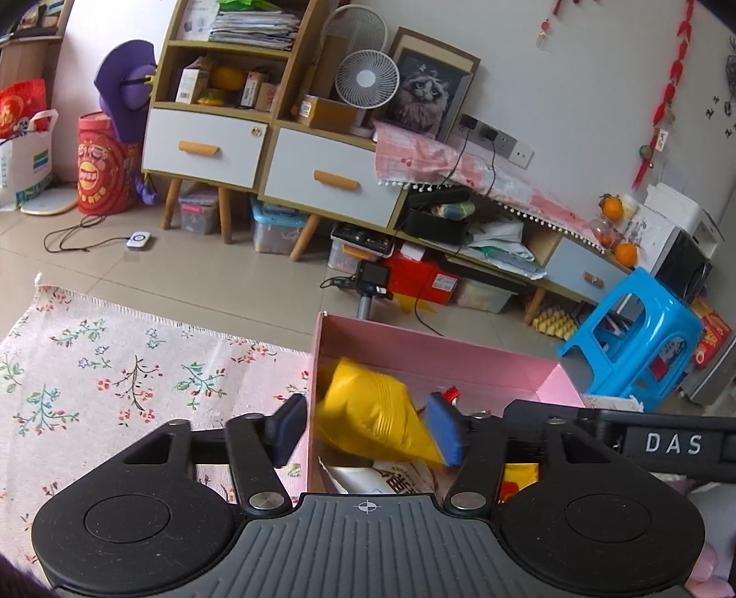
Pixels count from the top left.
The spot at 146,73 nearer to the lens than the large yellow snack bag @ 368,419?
nope
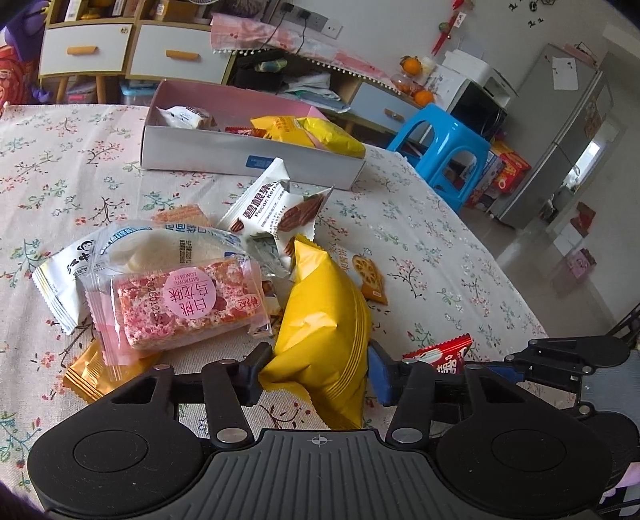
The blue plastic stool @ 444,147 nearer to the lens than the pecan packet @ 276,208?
nope
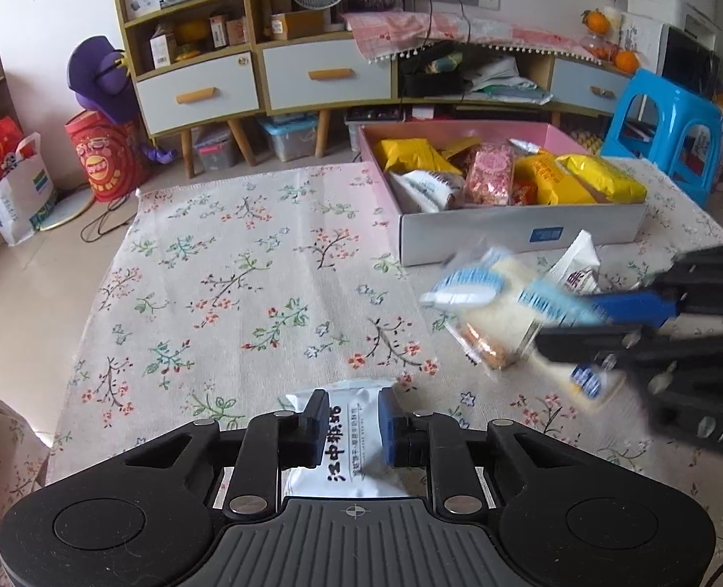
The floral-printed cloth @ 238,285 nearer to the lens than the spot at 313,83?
yep
